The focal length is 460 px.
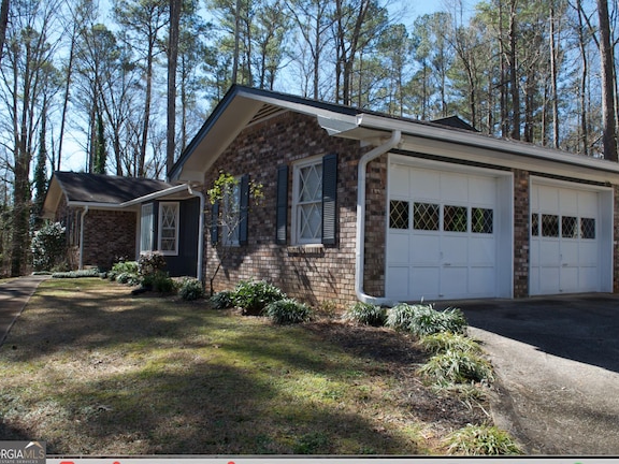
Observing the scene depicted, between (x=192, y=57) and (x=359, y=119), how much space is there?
986 inches

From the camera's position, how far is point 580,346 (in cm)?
511

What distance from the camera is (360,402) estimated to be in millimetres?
3680

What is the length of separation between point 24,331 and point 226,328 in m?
2.79

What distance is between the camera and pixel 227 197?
10.5m

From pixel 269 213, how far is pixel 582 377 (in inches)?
258

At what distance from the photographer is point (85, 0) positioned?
26506 millimetres

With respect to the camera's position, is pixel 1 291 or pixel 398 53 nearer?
pixel 1 291

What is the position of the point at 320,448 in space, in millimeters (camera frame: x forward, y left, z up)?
(2925, -72, -1365)

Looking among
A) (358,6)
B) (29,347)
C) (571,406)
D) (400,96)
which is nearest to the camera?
(571,406)

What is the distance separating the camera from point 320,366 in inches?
181

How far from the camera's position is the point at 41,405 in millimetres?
3735

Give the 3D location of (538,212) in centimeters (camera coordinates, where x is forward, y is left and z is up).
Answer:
(920, -461, 40)

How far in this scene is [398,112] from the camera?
28.2 m

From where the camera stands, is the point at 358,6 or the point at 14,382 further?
the point at 358,6

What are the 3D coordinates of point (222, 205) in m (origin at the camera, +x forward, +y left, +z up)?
(10.88, 2.01, 0.61)

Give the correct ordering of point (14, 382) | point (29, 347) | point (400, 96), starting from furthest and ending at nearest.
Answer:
point (400, 96), point (29, 347), point (14, 382)

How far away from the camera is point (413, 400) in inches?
147

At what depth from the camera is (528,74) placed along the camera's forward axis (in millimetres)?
22019

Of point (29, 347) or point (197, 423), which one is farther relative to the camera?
point (29, 347)

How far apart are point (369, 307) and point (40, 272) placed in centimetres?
1723

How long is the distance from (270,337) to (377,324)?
154 centimetres

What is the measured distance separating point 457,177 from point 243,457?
6.63 meters
